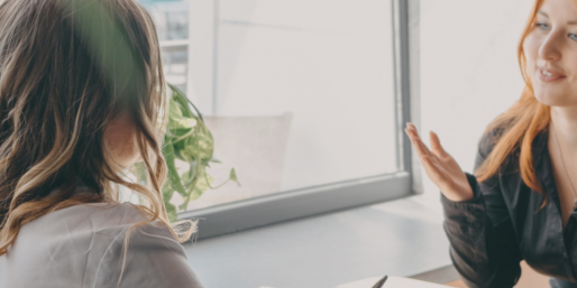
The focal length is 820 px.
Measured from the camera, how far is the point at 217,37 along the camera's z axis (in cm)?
266

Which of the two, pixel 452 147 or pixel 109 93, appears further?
pixel 452 147

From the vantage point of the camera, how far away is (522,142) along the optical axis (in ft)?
6.25

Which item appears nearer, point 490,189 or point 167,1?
point 490,189

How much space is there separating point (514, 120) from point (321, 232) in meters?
0.87

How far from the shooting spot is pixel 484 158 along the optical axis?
6.63 ft

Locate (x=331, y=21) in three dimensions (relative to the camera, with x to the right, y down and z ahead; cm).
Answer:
(15, -44, 297)

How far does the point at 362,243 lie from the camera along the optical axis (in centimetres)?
253

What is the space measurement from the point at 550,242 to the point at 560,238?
0.03 metres

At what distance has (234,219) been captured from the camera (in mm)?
2646

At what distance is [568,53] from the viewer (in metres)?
1.76

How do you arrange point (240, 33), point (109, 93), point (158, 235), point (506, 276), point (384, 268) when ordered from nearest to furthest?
1. point (109, 93)
2. point (158, 235)
3. point (506, 276)
4. point (384, 268)
5. point (240, 33)

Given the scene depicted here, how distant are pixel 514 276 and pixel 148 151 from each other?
102 centimetres

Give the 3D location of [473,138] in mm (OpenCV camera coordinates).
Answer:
(654, -19, 2917)

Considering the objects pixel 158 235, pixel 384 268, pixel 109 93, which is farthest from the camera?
pixel 384 268

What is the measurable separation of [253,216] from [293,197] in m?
0.19

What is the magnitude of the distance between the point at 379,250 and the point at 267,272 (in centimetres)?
42

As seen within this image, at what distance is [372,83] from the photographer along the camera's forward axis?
3.09 m

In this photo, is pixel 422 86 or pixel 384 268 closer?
pixel 384 268

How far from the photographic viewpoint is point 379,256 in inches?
93.6

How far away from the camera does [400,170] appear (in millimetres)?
3202

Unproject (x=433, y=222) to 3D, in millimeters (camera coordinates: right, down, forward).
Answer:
(503, 272, 2838)

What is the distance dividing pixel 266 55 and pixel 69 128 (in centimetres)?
184
